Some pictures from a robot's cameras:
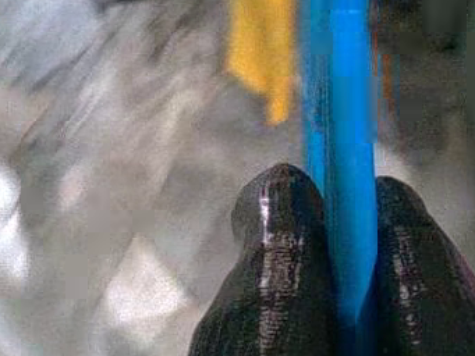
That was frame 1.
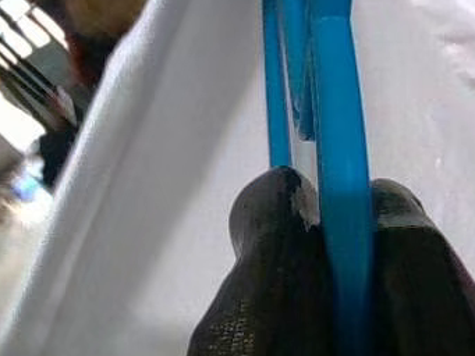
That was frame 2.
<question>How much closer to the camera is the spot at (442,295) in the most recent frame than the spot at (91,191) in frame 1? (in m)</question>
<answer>0.994</answer>
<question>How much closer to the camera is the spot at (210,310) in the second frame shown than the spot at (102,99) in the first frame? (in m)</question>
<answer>1.124</answer>
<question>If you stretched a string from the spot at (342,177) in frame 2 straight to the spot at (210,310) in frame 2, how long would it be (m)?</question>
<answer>0.024</answer>
